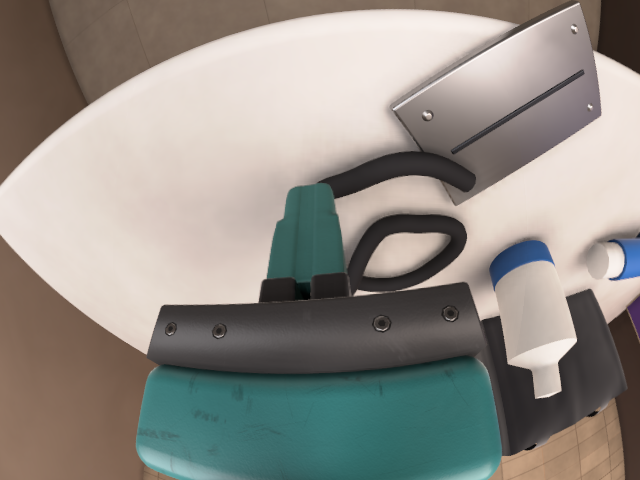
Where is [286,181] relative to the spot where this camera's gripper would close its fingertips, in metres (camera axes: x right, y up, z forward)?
(-0.019, 0.025, 0.035)

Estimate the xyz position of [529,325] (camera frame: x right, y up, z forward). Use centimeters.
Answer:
(17.5, -7.2, 16.4)

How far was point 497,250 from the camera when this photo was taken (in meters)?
0.220

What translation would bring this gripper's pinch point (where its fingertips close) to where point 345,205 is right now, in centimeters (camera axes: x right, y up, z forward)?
(2.0, 1.1, 5.1)

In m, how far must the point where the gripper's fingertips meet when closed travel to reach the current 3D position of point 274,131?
0.055

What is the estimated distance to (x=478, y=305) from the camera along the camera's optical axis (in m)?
0.308

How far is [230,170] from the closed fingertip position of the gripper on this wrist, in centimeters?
6.9

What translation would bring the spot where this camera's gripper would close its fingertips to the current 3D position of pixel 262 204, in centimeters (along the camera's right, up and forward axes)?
(-3.8, 1.2, 4.9)

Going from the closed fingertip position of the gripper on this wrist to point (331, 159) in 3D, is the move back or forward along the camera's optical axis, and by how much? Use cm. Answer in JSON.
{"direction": "forward", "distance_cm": 2.3}

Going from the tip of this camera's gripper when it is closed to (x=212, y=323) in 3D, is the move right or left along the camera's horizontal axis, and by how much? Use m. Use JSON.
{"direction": "left", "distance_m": 0.028}

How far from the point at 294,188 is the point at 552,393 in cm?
25.4

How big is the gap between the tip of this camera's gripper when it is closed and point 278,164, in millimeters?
48

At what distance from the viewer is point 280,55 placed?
0.351 feet

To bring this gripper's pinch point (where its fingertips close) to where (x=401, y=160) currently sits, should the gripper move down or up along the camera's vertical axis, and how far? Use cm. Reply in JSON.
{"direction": "up", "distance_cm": 3.0}

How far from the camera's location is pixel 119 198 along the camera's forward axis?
0.555 feet

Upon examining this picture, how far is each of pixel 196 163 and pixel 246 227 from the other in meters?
0.064

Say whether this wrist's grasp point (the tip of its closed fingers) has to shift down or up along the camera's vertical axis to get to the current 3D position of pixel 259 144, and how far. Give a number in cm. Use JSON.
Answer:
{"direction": "up", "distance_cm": 4.3}

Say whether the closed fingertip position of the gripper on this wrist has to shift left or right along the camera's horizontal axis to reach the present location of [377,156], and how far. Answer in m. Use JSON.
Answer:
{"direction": "right", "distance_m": 0.037}

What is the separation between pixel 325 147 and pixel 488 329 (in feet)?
1.207

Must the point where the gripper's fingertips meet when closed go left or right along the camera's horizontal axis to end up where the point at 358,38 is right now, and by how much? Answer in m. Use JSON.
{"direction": "right", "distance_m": 0.021}
